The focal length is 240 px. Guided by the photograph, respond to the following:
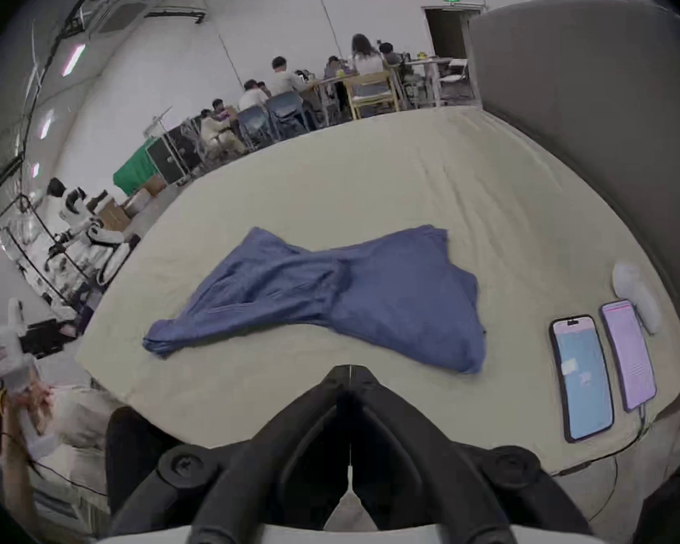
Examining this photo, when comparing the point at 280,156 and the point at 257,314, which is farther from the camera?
the point at 280,156

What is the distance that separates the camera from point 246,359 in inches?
13.45

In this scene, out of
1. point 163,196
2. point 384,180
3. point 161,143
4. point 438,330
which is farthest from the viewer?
point 163,196

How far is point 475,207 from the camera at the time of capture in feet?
1.35

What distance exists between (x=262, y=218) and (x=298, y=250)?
0.24 meters

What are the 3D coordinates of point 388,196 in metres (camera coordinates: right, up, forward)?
(0.111, 0.174, 0.519)

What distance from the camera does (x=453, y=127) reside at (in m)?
0.74

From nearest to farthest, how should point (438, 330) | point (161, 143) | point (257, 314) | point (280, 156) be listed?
point (438, 330) → point (257, 314) → point (280, 156) → point (161, 143)

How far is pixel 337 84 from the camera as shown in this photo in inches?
125.75

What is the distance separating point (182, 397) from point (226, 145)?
4204mm

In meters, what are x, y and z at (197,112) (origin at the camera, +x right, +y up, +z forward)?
(-4.068, 4.480, 4.875)

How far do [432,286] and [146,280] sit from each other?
3.008ft

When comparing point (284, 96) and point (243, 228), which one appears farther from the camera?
point (284, 96)

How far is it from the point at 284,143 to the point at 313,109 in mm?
2361

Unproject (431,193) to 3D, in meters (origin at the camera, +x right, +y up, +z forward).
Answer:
(0.203, 0.176, 0.481)

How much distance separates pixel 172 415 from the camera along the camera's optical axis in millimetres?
302

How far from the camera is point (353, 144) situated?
842mm

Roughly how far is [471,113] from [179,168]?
557.3 centimetres

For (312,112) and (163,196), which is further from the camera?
(163,196)

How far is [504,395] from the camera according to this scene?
0.20m

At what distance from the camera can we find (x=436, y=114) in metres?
0.90

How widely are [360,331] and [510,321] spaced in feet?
0.67

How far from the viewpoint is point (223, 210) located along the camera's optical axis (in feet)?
2.60
